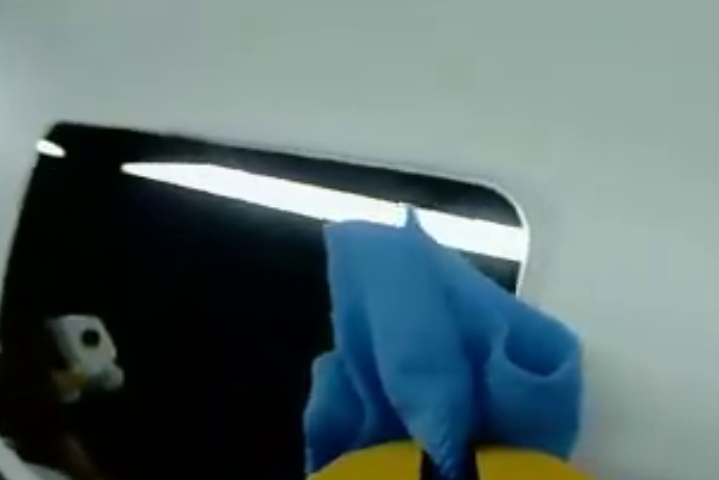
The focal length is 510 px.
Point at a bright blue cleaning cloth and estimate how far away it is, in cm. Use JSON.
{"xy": [443, 361], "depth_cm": 10.9}
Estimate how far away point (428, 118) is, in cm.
15.8
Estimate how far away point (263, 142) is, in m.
0.168
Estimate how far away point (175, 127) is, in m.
0.179
